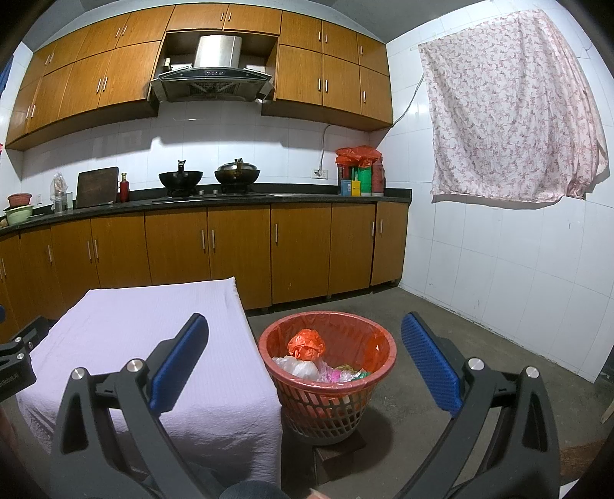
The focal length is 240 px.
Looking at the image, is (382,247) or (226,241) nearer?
(226,241)

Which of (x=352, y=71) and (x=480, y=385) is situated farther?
(x=352, y=71)

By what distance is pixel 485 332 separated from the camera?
114.9 cm

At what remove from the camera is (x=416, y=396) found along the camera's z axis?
78.0cm

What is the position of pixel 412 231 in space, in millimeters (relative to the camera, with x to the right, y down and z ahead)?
(883, -160, 1803)

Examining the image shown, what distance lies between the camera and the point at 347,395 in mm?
342

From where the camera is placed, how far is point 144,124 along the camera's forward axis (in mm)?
1356

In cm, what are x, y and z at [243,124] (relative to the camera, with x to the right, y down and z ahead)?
(-51.2, -104.1, 169.6)

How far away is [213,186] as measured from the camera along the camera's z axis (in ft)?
5.632

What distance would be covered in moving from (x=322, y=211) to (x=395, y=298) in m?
0.924

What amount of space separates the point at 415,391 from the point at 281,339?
2.386 feet

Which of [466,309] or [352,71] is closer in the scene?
[466,309]

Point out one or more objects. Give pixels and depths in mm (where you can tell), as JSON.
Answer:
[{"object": "flowered curtain", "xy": [510, 111]}, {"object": "crumpled orange bag", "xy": [306, 344], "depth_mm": 435}]

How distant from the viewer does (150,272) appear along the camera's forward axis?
116.4 cm

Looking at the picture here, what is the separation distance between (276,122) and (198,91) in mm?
722

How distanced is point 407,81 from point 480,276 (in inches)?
67.96

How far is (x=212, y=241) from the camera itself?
1.286 metres

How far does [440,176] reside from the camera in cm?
145.0
